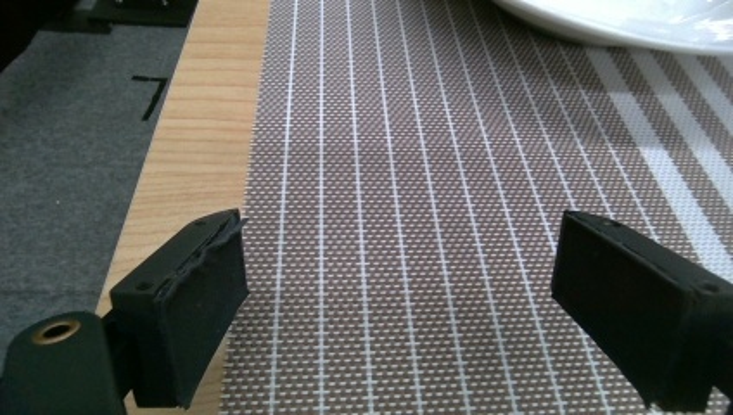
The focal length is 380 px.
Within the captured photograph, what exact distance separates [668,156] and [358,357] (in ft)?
0.48

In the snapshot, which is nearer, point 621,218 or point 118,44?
point 621,218

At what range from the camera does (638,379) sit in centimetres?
6.8

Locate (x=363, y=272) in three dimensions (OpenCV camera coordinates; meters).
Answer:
(0.000, 0.020, 0.116)

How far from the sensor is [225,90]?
0.500ft

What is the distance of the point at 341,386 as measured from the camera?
99 millimetres

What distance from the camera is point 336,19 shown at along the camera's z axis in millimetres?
181

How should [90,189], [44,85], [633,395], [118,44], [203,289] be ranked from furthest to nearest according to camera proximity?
1. [118,44]
2. [44,85]
3. [90,189]
4. [633,395]
5. [203,289]

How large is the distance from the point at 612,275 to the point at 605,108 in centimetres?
12.0

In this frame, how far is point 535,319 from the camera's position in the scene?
0.11 metres

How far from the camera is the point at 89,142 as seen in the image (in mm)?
912

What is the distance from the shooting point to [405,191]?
0.435ft

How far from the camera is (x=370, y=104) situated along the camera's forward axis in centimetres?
15.3

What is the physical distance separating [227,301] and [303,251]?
4.1 centimetres

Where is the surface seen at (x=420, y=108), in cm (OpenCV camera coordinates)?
(2.3, -4.1, 15.4)

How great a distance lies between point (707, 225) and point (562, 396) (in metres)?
0.09

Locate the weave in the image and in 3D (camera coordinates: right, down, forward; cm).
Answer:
(398, 286), at (1.0, 2.4, 11.5)
